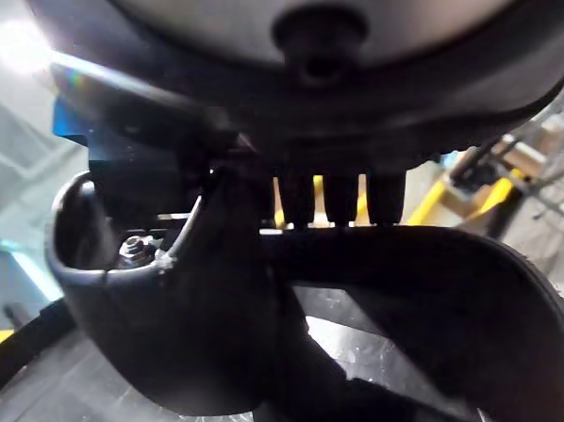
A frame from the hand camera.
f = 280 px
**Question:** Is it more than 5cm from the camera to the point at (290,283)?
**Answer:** yep

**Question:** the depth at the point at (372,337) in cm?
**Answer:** Roughly 9.5cm.

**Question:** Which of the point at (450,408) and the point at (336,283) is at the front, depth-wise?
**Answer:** It's the point at (450,408).

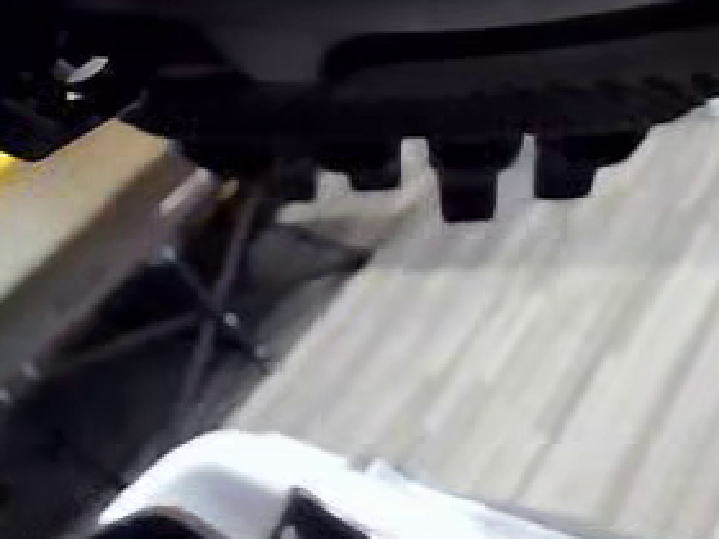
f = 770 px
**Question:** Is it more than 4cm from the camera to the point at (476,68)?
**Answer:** yep

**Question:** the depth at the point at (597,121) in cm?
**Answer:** Roughly 7.5cm.

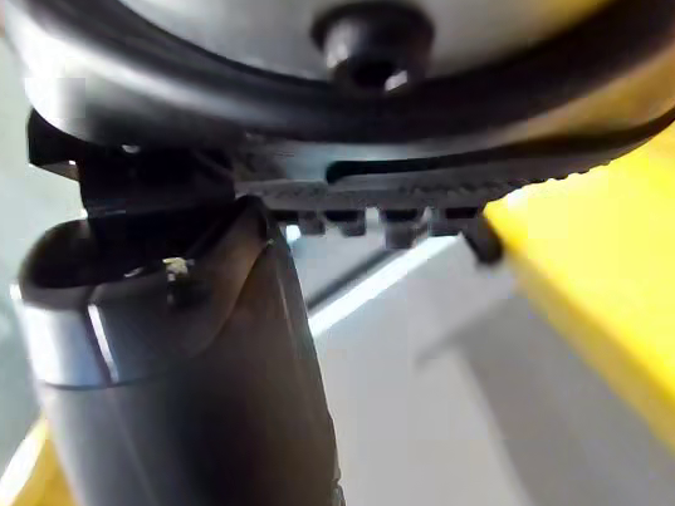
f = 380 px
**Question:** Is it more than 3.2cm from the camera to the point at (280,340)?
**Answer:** yep

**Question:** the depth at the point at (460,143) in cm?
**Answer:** Roughly 6.1cm.

